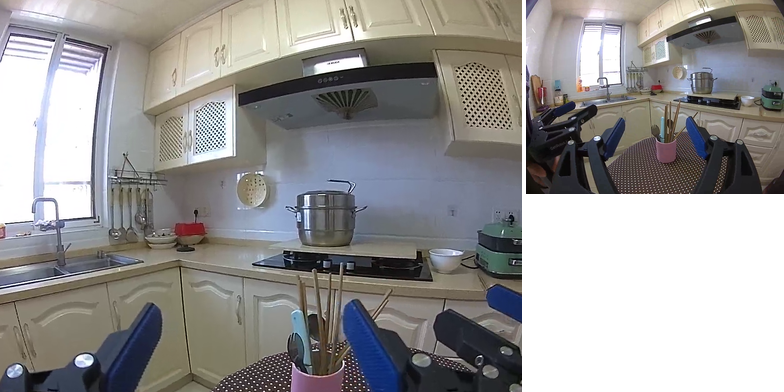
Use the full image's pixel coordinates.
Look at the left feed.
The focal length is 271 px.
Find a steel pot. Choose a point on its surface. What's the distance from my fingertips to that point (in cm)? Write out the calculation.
Where the fingertips would meet: pixel (250, 304), depth ≈ 13.1 cm
Steel pot: pixel (325, 218), depth ≈ 113.5 cm
Forward = object depth − fingertip depth = 113.5 − 13.1 = 100.4 cm
Right of the fingertips ≈ 32.4 cm
Down from the fingertips ≈ -10.0 cm
Straight-line distance = √(forward² + right² + down²) = √(100.4² + 32.4² + (-10.0)²) = 106.0 cm
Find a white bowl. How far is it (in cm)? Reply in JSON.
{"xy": [446, 260], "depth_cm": 82.2}
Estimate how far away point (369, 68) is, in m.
0.812
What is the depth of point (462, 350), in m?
0.088
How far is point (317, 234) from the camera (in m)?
1.158
